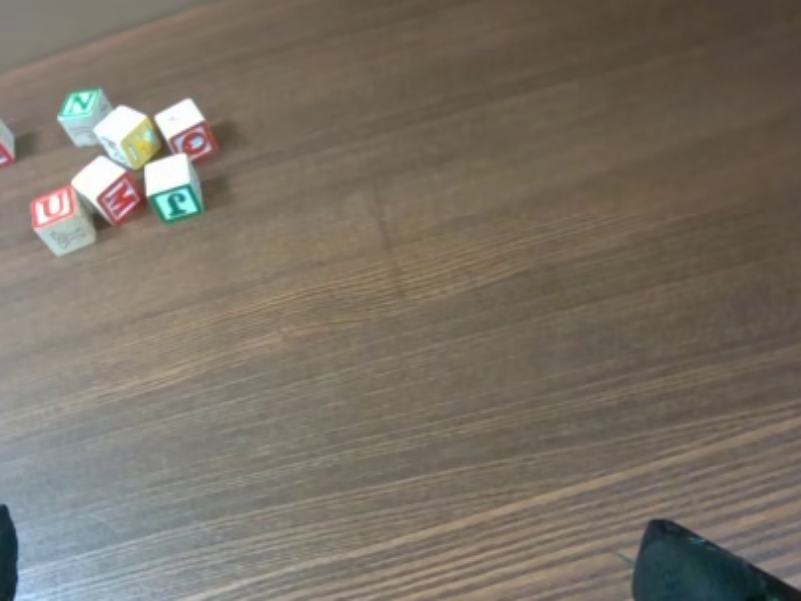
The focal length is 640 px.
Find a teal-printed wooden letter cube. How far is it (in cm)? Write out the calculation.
Position in the image: (171, 178)
Endpoints: (164, 158), (182, 218)
Span in the image = √((182 − 164)² + (218 − 158)²) = 63 px
True span ≈ 4.2 cm
Depth = focal length × true span / span in the image = 640 × 4.2 / 63 = 42.7 cm
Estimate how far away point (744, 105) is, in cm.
39.5
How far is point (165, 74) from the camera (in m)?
0.538
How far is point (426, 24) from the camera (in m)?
0.501
